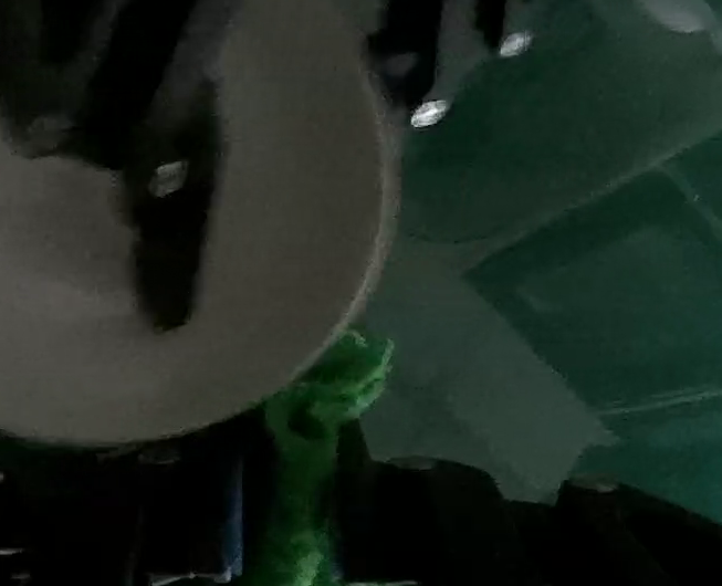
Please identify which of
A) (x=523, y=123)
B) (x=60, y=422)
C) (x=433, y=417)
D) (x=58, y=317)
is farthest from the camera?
(x=523, y=123)

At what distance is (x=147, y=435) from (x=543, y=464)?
0.129 meters

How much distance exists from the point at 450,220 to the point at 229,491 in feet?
0.447

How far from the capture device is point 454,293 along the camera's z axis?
0.224 m

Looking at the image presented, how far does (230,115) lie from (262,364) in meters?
0.057

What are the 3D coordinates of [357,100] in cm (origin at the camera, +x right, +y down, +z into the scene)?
(0.0, -3.9, 16.3)

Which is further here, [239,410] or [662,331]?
[662,331]

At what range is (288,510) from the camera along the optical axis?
0.119 m

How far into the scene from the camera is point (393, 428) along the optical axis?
208 mm

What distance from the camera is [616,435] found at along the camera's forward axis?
235 millimetres

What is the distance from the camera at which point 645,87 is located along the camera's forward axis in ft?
0.898

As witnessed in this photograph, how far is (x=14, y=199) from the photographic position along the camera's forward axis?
0.152m

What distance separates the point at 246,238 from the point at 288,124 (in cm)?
2.6

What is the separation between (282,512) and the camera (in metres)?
0.119

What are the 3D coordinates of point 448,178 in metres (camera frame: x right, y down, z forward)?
(0.025, -0.032, 0.231)

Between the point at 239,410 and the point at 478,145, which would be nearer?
the point at 239,410

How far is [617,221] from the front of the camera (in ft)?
0.831
